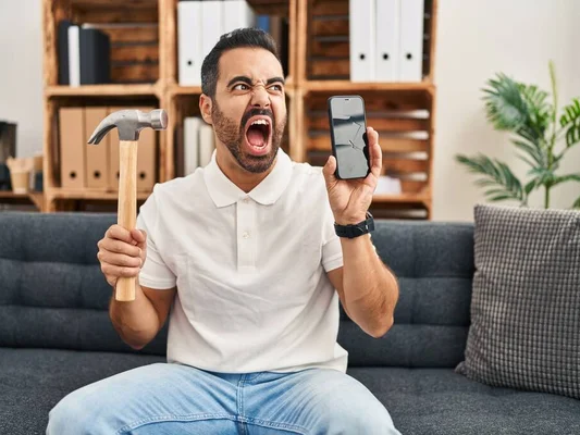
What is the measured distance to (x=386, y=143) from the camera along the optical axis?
2740 mm

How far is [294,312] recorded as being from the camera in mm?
1177

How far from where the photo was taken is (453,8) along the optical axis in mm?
2768

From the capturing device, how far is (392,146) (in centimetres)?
274

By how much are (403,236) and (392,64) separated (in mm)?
963

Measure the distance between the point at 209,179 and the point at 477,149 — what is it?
1.92 metres

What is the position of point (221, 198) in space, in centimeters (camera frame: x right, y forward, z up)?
(-15, 123, 4)

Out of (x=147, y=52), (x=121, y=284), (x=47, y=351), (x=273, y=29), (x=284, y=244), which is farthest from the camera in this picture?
(x=147, y=52)

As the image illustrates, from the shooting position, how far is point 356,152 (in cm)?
105

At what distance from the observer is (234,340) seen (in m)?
1.17

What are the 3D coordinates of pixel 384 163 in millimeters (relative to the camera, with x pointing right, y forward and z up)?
(474, 2755, 270)

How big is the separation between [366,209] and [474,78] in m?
2.03

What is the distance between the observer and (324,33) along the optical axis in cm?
270

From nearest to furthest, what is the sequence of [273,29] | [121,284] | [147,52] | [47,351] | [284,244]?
[121,284]
[284,244]
[47,351]
[273,29]
[147,52]

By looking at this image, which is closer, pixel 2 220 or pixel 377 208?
pixel 2 220

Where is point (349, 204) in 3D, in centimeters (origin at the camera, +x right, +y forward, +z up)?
(11, 103, 2)

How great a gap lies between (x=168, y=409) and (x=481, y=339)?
83 cm

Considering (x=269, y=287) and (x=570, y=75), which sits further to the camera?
(x=570, y=75)

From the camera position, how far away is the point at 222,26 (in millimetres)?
2322

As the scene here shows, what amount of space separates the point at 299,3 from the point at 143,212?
1418 mm

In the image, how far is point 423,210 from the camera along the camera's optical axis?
8.77 feet

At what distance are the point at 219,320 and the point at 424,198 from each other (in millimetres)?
1398

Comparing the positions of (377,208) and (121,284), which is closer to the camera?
(121,284)
